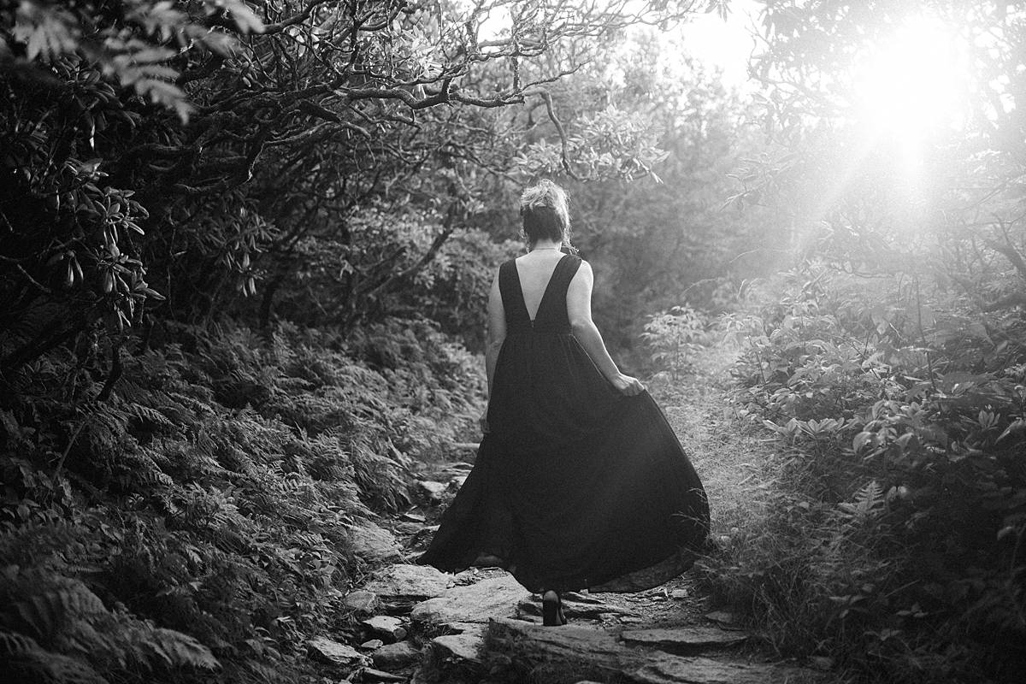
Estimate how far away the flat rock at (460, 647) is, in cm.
421.9
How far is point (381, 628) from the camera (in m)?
4.838
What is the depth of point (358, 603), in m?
5.180
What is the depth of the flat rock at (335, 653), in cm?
442.6
